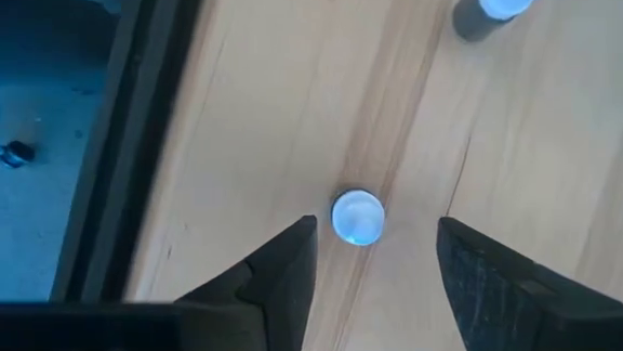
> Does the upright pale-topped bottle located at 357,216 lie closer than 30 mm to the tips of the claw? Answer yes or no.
yes
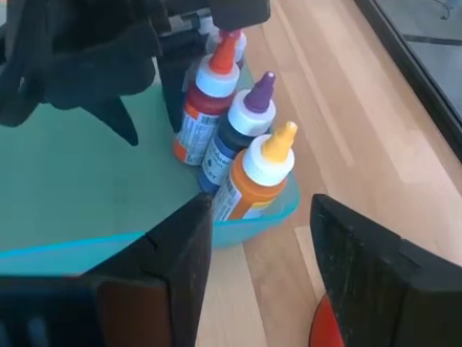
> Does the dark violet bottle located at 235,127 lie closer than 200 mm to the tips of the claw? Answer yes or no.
yes
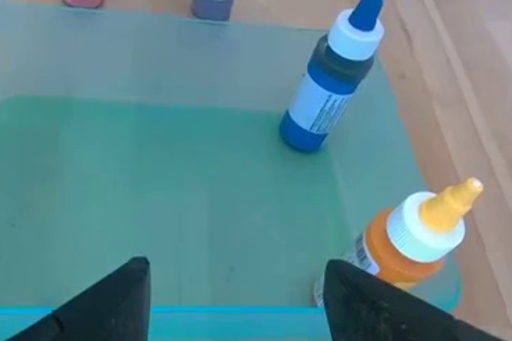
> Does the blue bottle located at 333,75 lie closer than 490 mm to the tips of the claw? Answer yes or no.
yes
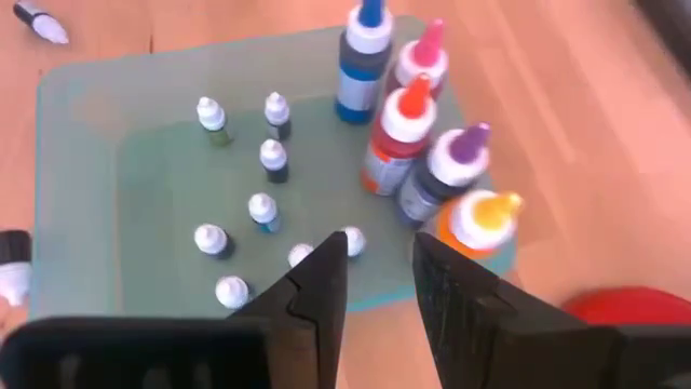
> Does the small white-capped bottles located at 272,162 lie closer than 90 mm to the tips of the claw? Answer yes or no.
no
